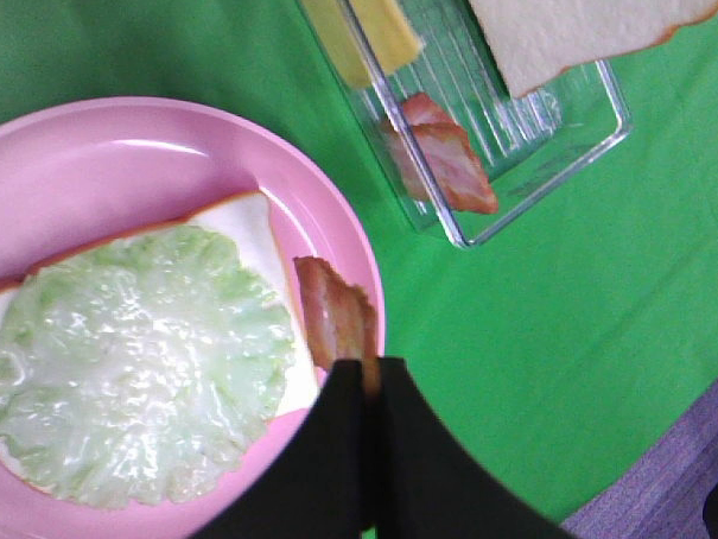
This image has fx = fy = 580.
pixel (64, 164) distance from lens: 0.238 meters.
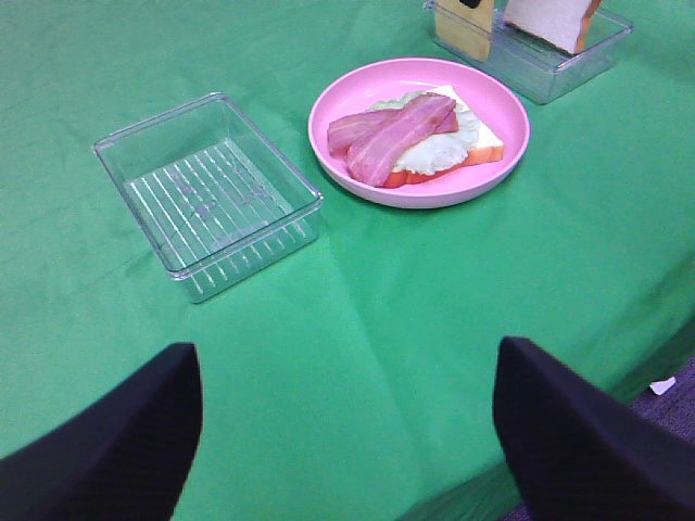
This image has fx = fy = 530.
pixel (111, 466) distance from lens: 0.078 meters.
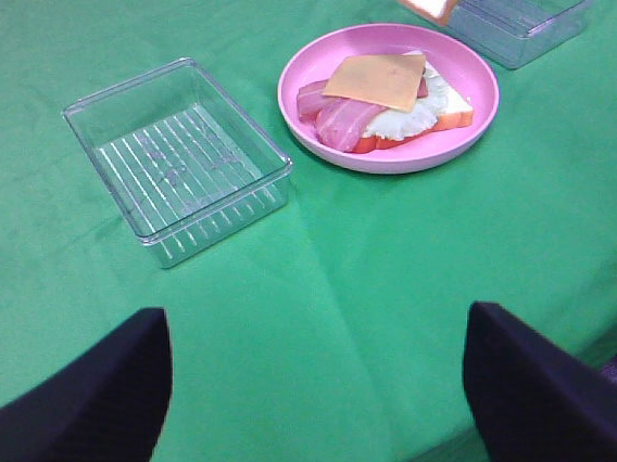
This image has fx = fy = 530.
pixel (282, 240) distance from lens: 0.443 meters.
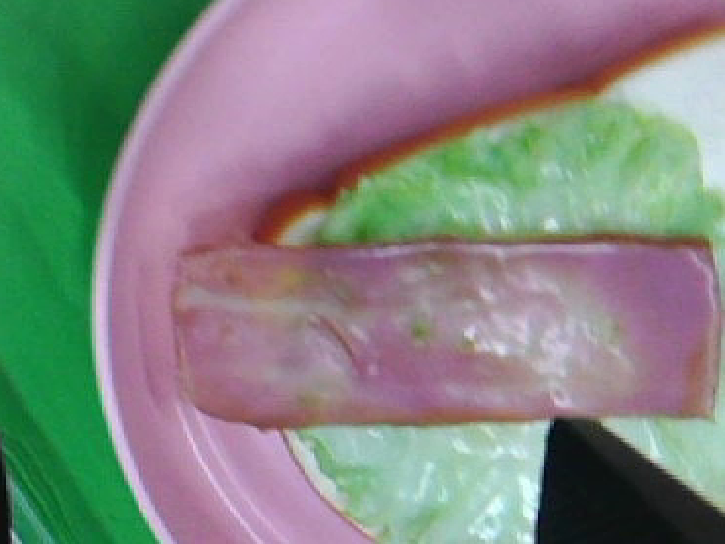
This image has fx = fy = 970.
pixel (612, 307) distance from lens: 0.221 meters.
